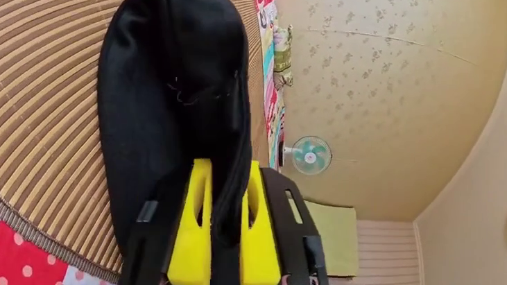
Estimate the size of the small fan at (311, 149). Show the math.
Real size: about 39.8 cm
Edges: (311, 136), (311, 175)
Apparent size = 175 - 136 = 39 px
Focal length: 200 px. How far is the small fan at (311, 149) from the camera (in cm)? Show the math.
Distance = focal length * real size / apparent size = 200 * 39.8 / 39 = 204.1 cm
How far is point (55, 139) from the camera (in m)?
0.132
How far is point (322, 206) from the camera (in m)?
2.788
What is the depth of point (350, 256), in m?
2.317
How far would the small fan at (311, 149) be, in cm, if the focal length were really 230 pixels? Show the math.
Distance = focal length * real size / apparent size = 230 * 39.8 / 39 = 234.7 cm
